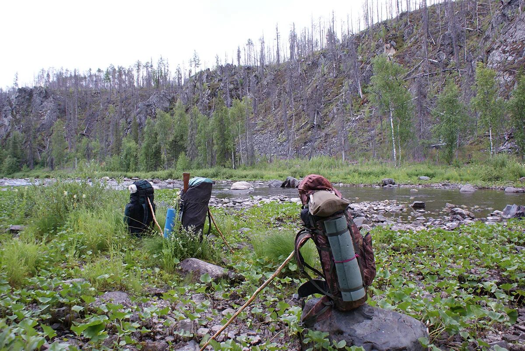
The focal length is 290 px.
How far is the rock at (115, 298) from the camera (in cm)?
319.9
